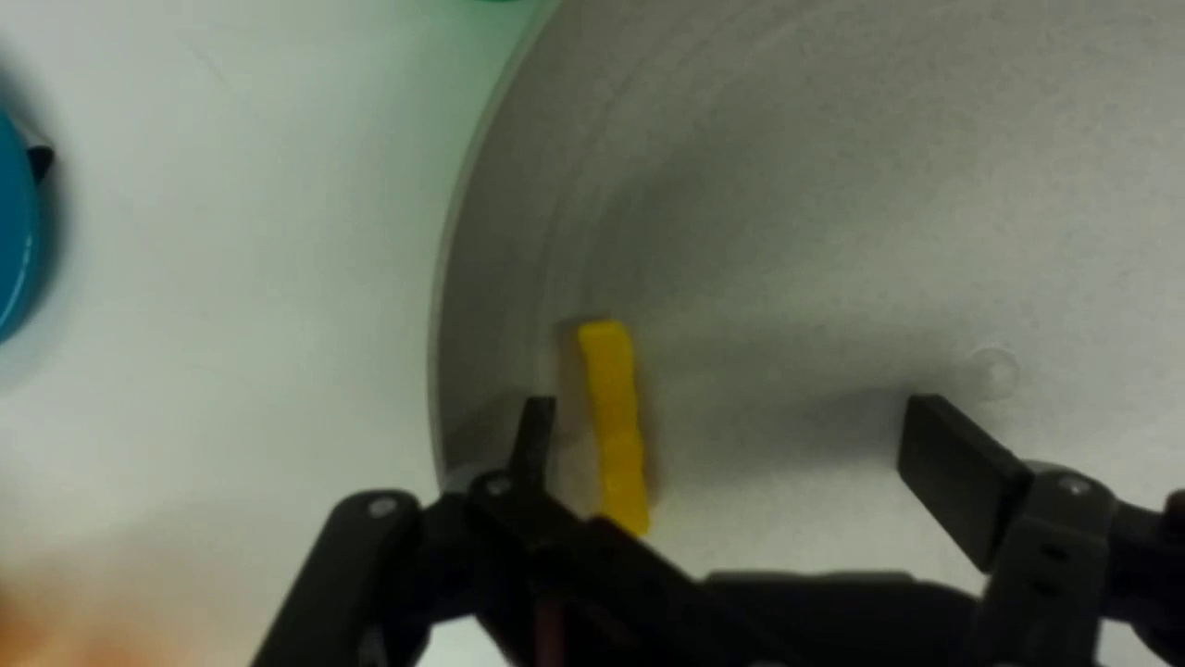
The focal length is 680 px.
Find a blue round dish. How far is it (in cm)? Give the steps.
Pixel: (18, 191)
Opposite edges: (20, 138), (20, 323)
Span in pixels = 323 - 138 = 185 px
True span ~ 5.0 cm
Distance from the camera = focal length * true span / span in pixels = 680 * 5.0 / 185 = 18.4 cm
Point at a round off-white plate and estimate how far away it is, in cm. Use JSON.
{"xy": [845, 186], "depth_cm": 16.0}
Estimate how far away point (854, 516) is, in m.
0.172
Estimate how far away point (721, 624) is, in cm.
7.7
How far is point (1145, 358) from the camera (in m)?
0.157
